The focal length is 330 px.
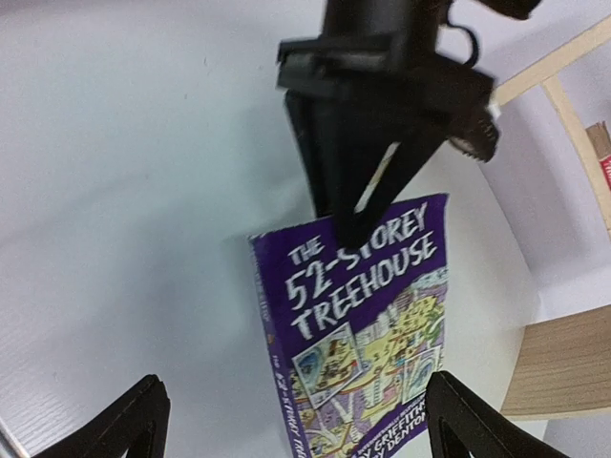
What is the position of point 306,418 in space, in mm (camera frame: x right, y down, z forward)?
(5, 106, 164)

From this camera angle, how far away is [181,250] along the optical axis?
0.210 m

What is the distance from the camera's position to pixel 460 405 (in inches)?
2.77

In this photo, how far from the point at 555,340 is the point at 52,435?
610 millimetres

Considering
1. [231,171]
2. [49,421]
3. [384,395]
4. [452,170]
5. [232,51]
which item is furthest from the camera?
[452,170]

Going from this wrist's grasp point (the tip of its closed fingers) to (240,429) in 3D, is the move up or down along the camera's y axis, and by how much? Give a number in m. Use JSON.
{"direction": "down", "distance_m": 0.081}

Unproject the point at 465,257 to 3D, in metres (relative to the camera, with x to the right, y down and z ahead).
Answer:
(0.227, 0.037, 0.408)

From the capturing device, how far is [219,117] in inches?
10.32

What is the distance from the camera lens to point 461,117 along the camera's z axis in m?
0.122

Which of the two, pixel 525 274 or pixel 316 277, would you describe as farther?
pixel 525 274

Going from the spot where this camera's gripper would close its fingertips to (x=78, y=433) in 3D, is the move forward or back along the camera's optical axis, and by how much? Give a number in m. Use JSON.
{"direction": "back", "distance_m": 0.038}

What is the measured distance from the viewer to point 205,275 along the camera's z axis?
0.214m

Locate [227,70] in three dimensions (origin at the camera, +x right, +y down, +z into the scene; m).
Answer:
(-0.068, -0.153, 0.285)

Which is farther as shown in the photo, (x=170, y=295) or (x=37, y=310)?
(x=170, y=295)

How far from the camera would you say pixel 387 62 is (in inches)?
3.85

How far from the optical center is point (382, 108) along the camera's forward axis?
0.126 m

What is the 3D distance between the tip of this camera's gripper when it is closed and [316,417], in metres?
0.094

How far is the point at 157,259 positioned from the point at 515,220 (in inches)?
25.40

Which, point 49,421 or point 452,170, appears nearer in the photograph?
point 49,421

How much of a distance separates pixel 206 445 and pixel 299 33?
444 mm

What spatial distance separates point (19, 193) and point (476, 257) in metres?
0.520

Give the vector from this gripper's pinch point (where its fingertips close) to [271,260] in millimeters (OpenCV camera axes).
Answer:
(-12, -38, 54)

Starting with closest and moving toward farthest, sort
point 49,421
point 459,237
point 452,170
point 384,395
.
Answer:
point 49,421
point 384,395
point 459,237
point 452,170

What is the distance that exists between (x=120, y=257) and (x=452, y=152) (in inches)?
19.82

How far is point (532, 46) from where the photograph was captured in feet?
1.310

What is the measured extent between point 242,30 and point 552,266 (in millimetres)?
702

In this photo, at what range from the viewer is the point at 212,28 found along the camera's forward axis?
29.4 cm
